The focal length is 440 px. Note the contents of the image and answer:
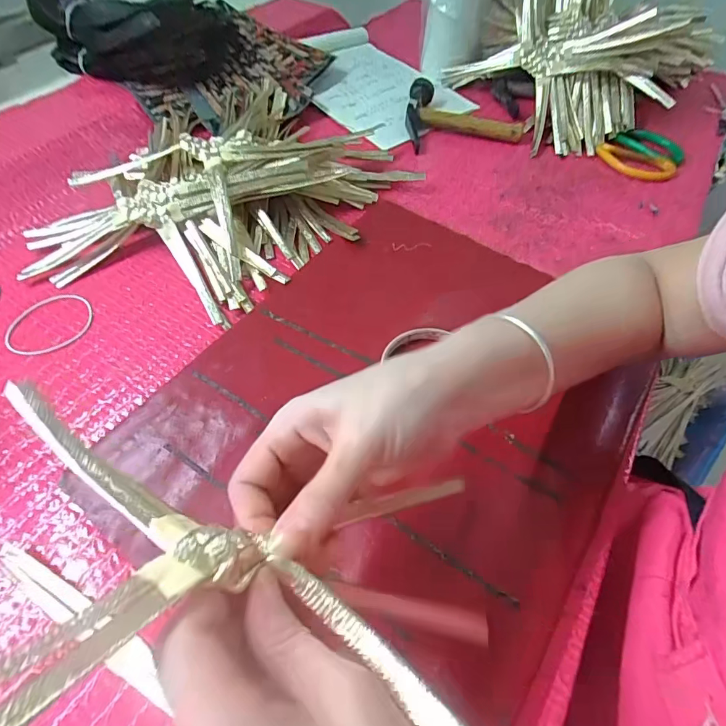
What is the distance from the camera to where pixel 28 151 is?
19.23 inches

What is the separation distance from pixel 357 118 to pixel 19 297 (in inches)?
18.86

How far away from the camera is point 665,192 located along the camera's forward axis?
53.3cm

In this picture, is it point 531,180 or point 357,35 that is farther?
point 357,35

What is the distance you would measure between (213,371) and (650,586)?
0.35 m

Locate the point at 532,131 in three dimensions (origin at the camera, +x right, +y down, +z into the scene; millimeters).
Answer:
(227, -311, 595)

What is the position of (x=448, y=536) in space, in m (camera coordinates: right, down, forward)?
(0.055, 0.112, 0.285)

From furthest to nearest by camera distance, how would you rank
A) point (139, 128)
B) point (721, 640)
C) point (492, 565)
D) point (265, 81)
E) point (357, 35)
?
point (357, 35) → point (265, 81) → point (139, 128) → point (492, 565) → point (721, 640)

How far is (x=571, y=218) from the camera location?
0.51 m

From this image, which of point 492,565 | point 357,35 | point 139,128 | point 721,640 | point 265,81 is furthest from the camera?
point 357,35

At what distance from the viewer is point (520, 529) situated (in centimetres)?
28.3

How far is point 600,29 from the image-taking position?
0.58 m

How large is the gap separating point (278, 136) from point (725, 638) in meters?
0.64

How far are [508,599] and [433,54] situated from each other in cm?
69.3

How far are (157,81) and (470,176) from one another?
0.41 meters

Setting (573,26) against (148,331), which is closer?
(148,331)

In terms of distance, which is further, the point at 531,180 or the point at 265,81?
the point at 265,81

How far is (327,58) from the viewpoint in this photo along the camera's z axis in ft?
2.16

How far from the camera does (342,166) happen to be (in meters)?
0.50

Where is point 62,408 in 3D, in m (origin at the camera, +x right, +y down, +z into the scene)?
(-0.237, 0.036, 0.350)

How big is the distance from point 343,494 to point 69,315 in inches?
14.15

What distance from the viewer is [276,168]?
0.46 m

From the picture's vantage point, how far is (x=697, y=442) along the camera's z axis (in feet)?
3.31
